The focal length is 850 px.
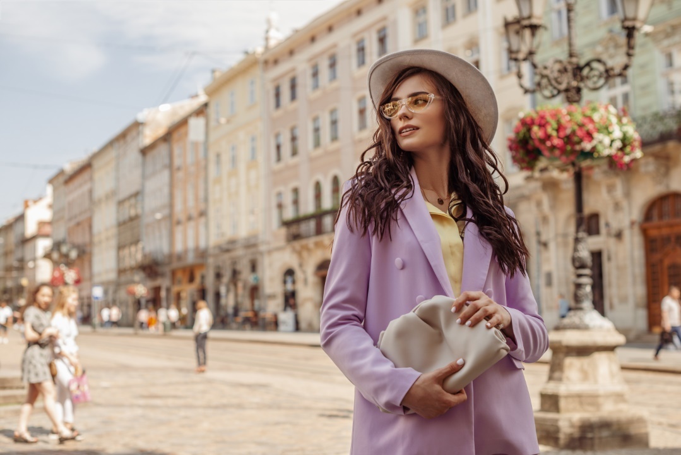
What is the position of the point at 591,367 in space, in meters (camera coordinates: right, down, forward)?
(2.16, 1.20, 7.31)

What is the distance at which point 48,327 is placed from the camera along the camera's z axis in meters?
8.66

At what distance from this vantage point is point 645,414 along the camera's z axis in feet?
23.8

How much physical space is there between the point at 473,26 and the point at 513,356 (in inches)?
1161

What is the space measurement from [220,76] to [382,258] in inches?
1904

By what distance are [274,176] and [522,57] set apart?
110 feet

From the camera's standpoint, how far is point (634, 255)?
23.7 m

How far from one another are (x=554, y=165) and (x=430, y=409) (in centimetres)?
735

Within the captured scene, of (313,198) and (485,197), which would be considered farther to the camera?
(313,198)

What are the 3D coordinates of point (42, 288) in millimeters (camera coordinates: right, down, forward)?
(-3181, 650, 9094)

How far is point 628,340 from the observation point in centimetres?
2331

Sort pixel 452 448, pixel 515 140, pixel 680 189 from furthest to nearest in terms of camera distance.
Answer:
pixel 680 189
pixel 515 140
pixel 452 448

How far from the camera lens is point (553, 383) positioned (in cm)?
740

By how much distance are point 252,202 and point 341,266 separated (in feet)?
144

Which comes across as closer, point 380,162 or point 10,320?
point 380,162

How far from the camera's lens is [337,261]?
7.08ft

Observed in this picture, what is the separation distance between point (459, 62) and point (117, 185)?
7244 cm

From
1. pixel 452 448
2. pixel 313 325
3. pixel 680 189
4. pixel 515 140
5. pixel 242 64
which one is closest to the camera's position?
pixel 452 448

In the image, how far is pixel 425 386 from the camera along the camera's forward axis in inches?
75.7

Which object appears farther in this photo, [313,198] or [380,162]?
[313,198]

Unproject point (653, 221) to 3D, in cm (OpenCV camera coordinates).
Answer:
(858, -16, 2334)

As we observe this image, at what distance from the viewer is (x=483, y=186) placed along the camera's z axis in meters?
2.34

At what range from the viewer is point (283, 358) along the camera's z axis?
68.2 feet
